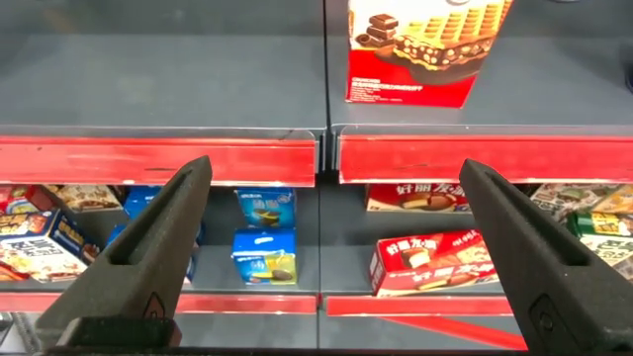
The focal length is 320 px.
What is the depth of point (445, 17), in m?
0.206
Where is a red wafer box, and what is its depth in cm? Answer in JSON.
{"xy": [420, 263], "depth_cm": 49.4}
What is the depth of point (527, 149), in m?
0.253
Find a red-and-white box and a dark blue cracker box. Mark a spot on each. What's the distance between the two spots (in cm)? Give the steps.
Red-and-white box: at (420, 41), depth ≈ 22.0 cm
Dark blue cracker box: at (264, 248), depth ≈ 49.0 cm
Difference in the image plane ≈ 25.0 cm
Depth difference = 49.0 - 22.0 = 27.0 cm
Total distance = √(difference in the image plane² + depth difference²) = √(25.0² + 27.0²) = 36.8 cm
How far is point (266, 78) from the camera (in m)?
0.293
